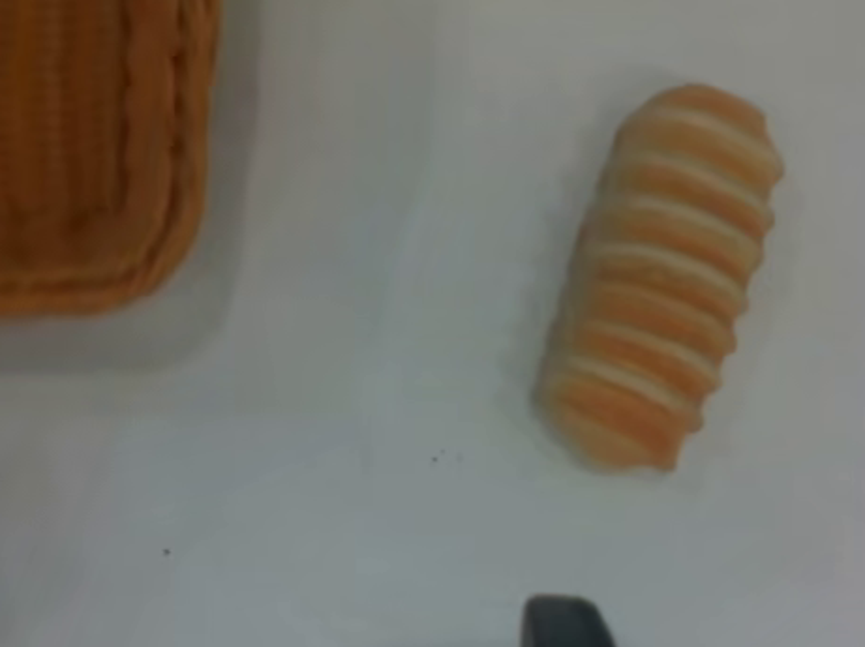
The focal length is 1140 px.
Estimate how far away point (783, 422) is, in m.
0.43
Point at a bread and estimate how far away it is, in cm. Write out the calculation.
Position in the image: (665, 274)
Edge pixels: (601, 467), (718, 90)
Size in the image = sqrt((718 - 601)^2 + (467 - 90)^2) = 395 px
Physical size ≈ 14.6 cm
Distance = focal length * physical size / size in the image = 1140 * 14.6 / 395 = 42.1 cm
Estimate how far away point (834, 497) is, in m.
0.42
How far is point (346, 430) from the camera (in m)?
0.42
